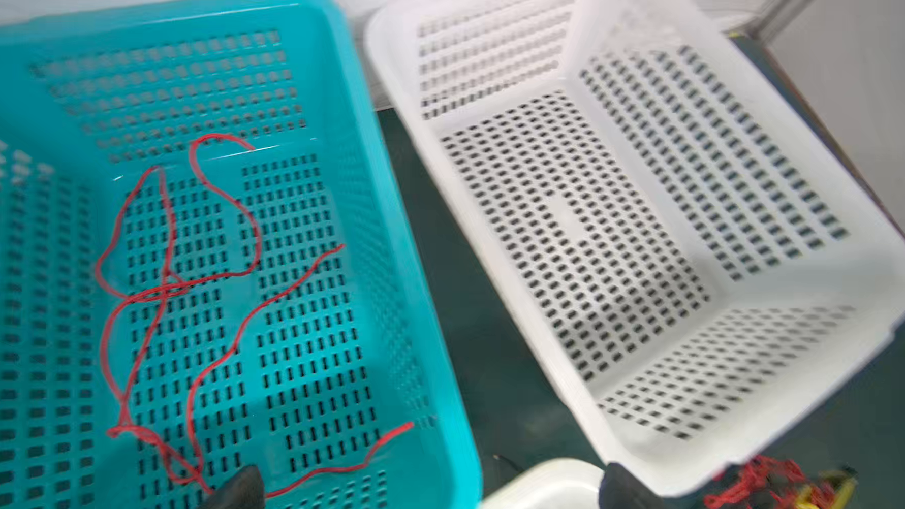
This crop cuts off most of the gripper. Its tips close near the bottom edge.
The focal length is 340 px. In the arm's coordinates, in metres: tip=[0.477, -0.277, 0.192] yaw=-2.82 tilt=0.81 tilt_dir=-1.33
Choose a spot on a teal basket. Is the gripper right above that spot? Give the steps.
Teal basket: pixel (85, 97)
Where the gripper would land: (410, 450)
Error right in the image ≈ -0.243 m
Error up in the image ≈ 0.232 m
Image right, in the arm's axes = (cos(yaw), sin(yaw)) = (cos(-2.82), sin(-2.82)) = (-0.949, -0.316)
Image up, in the arm's axes = (-sin(yaw), cos(yaw)) = (0.316, -0.949)
Move = error right * image right + error up * image up = -0.243 * (-0.949, -0.316) + 0.232 * (0.316, -0.949) = (0.304, -0.143) m
Target = tip + move = (0.477, -0.277) + (0.304, -0.143) = (0.781, -0.420) m
Distance to move = sqrt(0.304^2 + (-0.143)^2) = 0.336 m
Lined up (within 0.02 m)? 0.336 >= 0.02, so no
